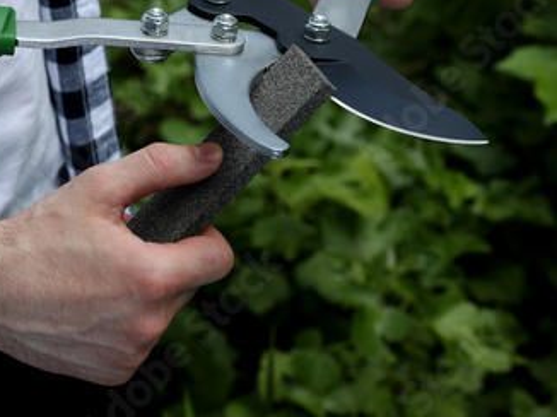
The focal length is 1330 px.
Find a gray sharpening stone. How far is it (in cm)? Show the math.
Position in the image: (240, 159)
Endpoints: (154, 241), (316, 69)
Size in pixels = sqrt((316 - 154)^2 + (241 - 69)^2) = 236 px
True size: about 11.6 cm
Depth = focal length * true size / size in pixels = 1330 * 11.6 / 236 = 65.4 cm
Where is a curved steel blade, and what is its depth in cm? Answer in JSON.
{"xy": [347, 69], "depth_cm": 66.9}
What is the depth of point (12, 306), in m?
0.636
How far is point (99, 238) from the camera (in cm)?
62.4
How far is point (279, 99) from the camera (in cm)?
63.5
